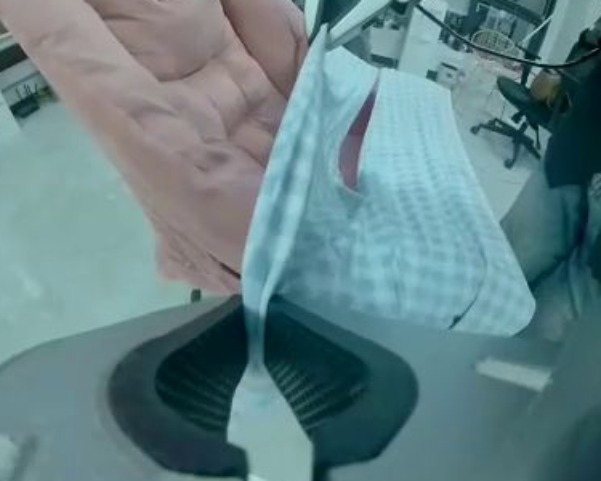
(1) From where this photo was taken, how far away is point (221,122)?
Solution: ~39.2 cm
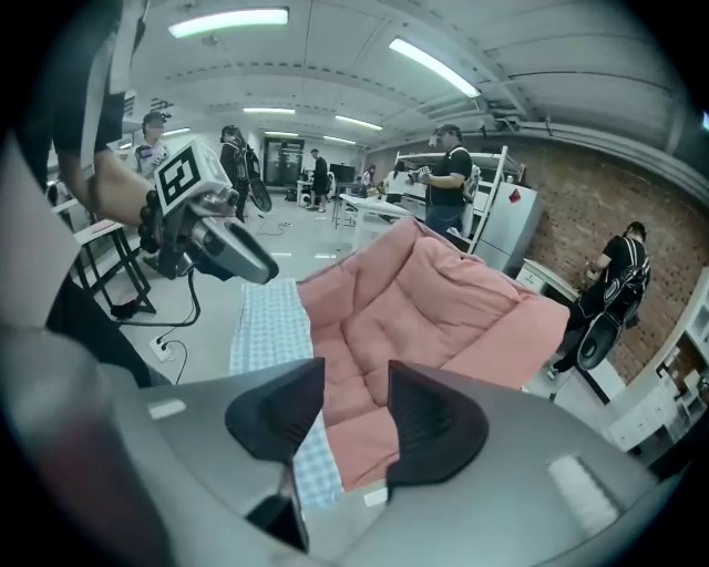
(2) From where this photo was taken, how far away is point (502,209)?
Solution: ~166.2 cm
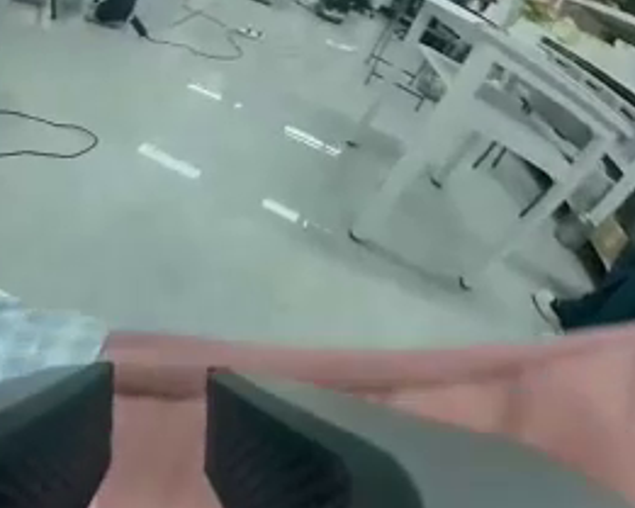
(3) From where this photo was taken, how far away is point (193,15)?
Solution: ~221.9 cm
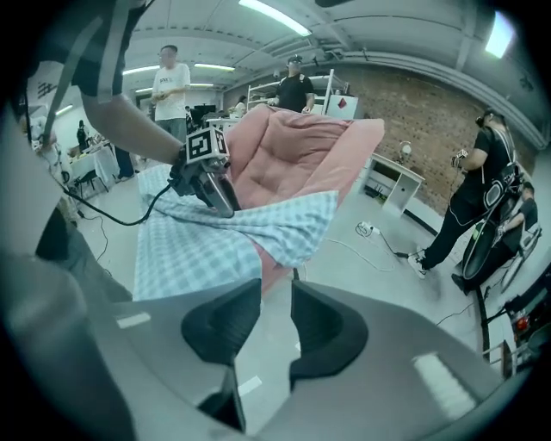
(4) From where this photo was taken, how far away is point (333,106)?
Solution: ~177.1 cm
